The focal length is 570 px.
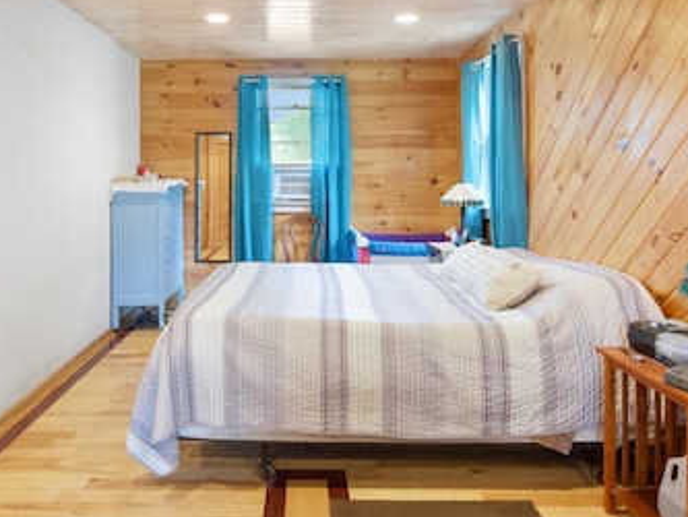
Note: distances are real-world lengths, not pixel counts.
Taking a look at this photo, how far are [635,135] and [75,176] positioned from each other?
325 centimetres

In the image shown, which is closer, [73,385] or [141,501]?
[141,501]

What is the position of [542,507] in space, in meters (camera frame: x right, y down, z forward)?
(0.71, 0.90, 2.29)

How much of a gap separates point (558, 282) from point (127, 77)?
155 inches

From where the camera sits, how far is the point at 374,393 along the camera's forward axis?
2251mm

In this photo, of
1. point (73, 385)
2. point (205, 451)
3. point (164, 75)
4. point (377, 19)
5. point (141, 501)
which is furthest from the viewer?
point (164, 75)

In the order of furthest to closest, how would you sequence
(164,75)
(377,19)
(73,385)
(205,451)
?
(164,75) → (377,19) → (73,385) → (205,451)

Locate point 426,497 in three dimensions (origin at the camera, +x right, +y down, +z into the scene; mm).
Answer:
(299, 893, 2328)

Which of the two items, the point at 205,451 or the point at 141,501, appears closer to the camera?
the point at 141,501

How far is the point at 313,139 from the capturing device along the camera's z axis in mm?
5271

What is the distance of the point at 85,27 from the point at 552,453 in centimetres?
380

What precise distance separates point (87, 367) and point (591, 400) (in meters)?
2.89

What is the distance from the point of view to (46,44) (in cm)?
312

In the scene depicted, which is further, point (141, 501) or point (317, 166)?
point (317, 166)

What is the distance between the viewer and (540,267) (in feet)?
8.66

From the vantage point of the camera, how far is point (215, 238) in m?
5.59

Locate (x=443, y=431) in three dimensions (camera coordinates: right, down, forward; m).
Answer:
(0.36, 0.64, 2.29)

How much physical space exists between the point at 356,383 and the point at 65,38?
2.85 metres

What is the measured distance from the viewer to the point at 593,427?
7.72 ft

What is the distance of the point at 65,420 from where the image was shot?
2.84 meters

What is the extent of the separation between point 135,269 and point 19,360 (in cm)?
160

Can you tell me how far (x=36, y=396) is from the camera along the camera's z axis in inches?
122

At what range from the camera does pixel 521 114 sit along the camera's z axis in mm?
3692
